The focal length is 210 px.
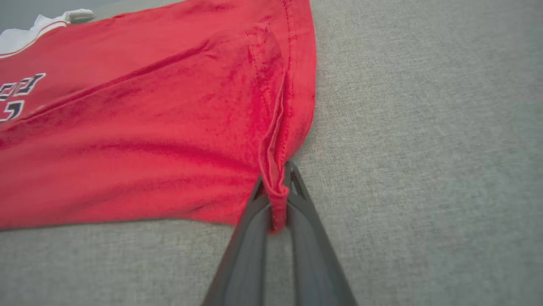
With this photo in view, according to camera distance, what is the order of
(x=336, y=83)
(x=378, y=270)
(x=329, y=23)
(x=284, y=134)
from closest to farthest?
1. (x=378, y=270)
2. (x=284, y=134)
3. (x=336, y=83)
4. (x=329, y=23)

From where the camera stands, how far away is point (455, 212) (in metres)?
0.091

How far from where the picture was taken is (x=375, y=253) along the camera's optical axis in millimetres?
88

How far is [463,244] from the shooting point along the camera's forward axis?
0.085 m

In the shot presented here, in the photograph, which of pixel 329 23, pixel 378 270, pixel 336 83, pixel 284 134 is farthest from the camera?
pixel 329 23

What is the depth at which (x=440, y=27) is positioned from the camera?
0.488 ft

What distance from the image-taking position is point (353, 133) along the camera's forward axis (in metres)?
0.113

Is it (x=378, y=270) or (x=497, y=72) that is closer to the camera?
(x=378, y=270)

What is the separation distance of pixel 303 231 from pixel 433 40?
165mm

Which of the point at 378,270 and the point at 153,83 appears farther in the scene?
the point at 153,83

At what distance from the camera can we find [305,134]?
0.112 meters

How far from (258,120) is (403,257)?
0.310 ft

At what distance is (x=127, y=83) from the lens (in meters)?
0.144

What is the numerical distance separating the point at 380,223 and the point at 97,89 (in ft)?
0.642

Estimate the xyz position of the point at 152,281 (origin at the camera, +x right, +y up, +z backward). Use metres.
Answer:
(-0.053, -0.058, -0.092)

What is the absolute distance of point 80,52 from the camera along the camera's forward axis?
18.6 cm

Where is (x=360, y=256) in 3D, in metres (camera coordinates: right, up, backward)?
(0.038, -0.044, -0.088)

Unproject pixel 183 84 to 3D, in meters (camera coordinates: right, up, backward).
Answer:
(-0.059, 0.046, -0.140)

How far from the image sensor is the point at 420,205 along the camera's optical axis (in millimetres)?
94

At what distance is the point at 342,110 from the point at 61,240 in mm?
168

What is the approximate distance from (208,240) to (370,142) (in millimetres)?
94

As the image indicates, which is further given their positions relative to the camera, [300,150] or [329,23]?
[329,23]

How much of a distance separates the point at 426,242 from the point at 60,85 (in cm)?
25.9
